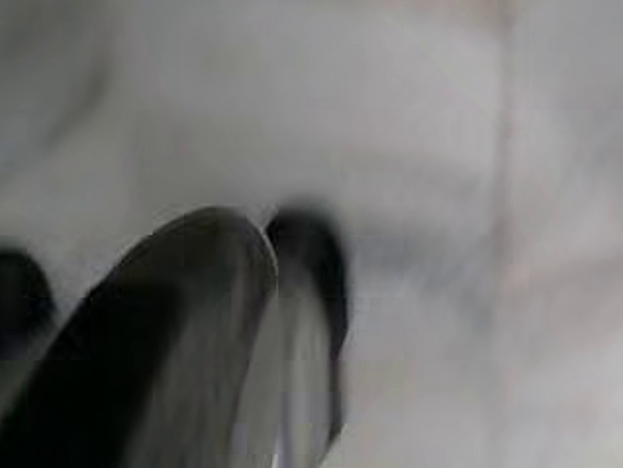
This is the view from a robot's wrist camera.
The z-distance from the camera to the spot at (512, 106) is twenty-three inches.
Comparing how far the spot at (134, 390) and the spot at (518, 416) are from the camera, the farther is the spot at (518, 416).
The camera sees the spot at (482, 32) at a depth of twenty-two inches.
